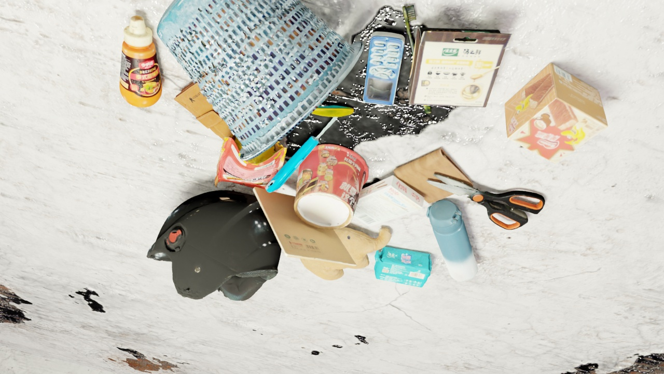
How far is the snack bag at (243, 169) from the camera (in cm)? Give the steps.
Edge pixels: (218, 162), (284, 162)
True span across the line of sight: about 12.3 cm
Span in the image = 284 - 218 = 66 px
Focal length: about 480 px
Depth = focal length * true span / span in the image = 480 * 12.3 / 66 = 89.5 cm
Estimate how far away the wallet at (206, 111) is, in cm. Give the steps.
Edge pixels: (182, 89), (233, 137)
True span across the line of sight: about 12.1 cm
Span in the image = sqrt((233 - 182)^2 + (137 - 89)^2) = 70 px
Depth = focal length * true span / span in the image = 480 * 12.1 / 70 = 83.0 cm
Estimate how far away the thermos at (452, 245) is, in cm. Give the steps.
Edge pixels: (439, 200), (469, 279)
True span across the line of sight: about 17.5 cm
Span in the image = sqrt((469 - 439)^2 + (279 - 200)^2) = 85 px
Depth = focal length * true span / span in the image = 480 * 17.5 / 85 = 98.8 cm
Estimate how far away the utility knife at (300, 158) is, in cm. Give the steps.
Edge pixels: (333, 117), (268, 192)
True span across the line of sight: about 17.7 cm
Span in the image = sqrt((333 - 268)^2 + (192 - 117)^2) = 99 px
Depth = focal length * true span / span in the image = 480 * 17.7 / 99 = 85.8 cm
